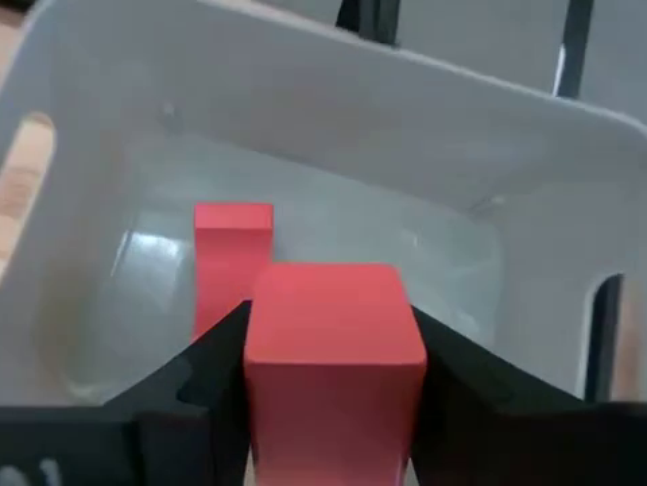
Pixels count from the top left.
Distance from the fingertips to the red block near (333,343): 3cm.
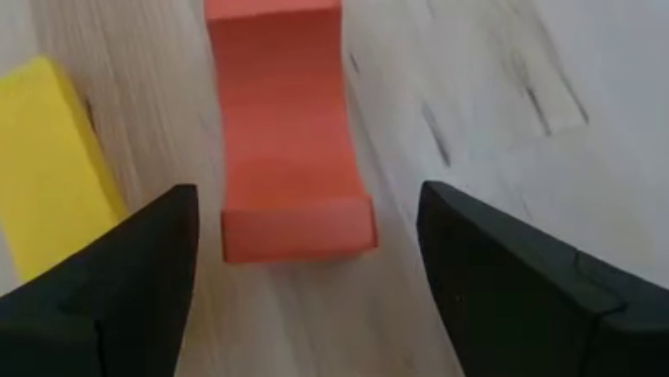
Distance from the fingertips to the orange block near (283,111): 3cm.
